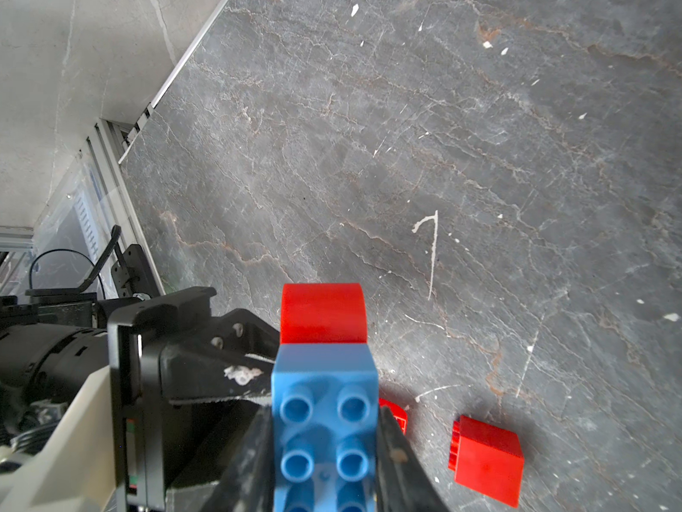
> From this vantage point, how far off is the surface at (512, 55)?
22.4 centimetres
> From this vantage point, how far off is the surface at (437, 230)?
24.3 centimetres
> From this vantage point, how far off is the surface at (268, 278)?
31.2 centimetres
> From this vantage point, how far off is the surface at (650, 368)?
19.1 centimetres
